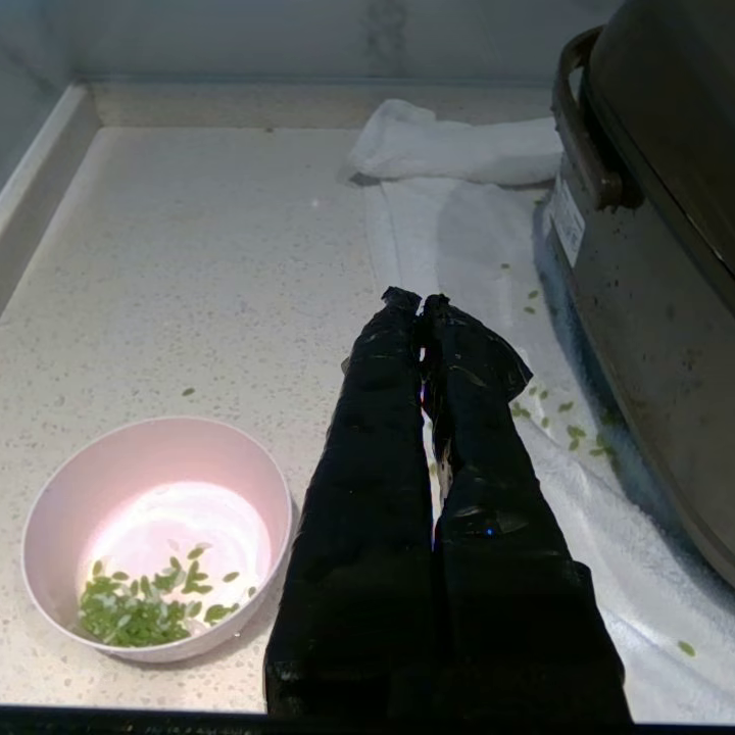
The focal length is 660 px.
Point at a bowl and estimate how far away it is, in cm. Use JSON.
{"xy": [169, 491], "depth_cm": 35.1}
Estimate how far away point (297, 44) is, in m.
0.60
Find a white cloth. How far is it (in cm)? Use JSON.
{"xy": [455, 228], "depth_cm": 51.7}
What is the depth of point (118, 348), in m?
0.43
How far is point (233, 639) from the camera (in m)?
0.31
